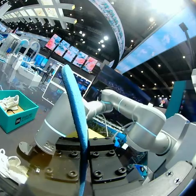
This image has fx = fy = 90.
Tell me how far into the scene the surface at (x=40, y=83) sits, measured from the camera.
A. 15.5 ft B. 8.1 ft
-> A. 15.5 ft
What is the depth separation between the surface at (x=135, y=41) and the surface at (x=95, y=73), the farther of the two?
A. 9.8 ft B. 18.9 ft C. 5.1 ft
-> A. 9.8 ft
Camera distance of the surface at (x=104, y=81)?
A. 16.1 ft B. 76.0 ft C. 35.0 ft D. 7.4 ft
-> D. 7.4 ft
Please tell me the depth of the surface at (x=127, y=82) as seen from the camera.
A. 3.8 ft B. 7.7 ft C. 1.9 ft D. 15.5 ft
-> B. 7.7 ft
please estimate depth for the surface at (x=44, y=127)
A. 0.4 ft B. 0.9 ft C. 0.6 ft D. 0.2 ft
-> C. 0.6 ft
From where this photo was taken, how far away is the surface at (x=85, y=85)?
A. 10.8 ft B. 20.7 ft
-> B. 20.7 ft
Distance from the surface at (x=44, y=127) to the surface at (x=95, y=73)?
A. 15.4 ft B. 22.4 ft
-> B. 22.4 ft
